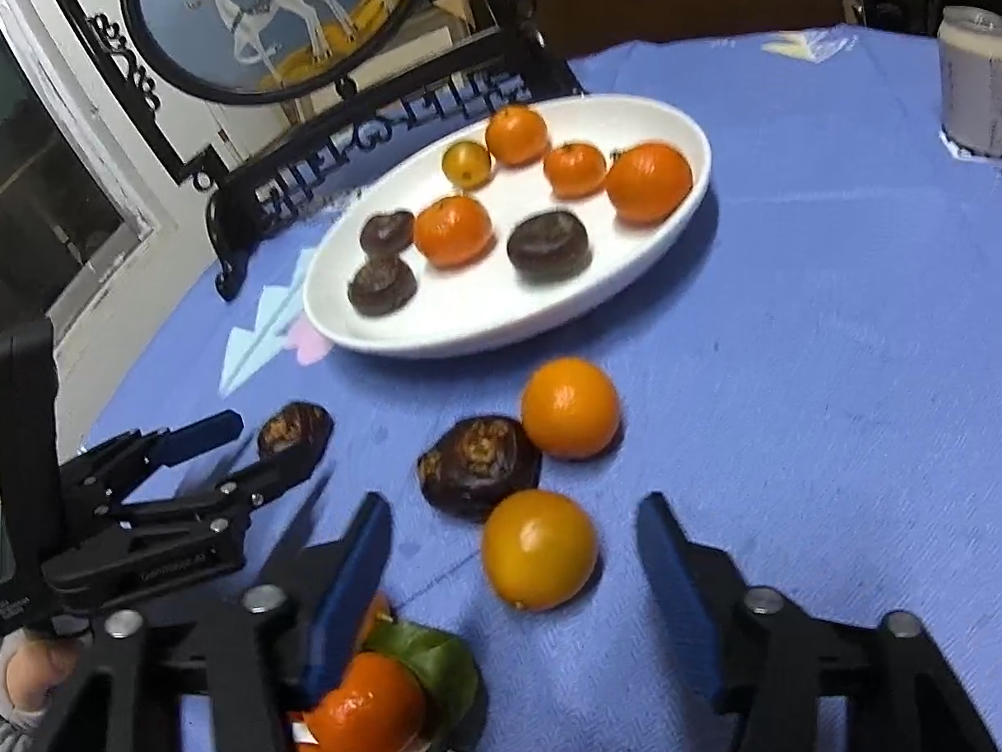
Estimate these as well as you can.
Operator: Looking at the orange at (569, 399), how wide is it? Measure in millimetres.
Robot: 35 mm.
Operator: Tell me how far into the scene the orange at (569, 399) sits, measured from the camera. Measure in millimetres.
Robot: 172 mm.
Operator: Pick the nearer of the green leaf at (445, 667) and the white plate at (482, 306).
Robot: The green leaf.
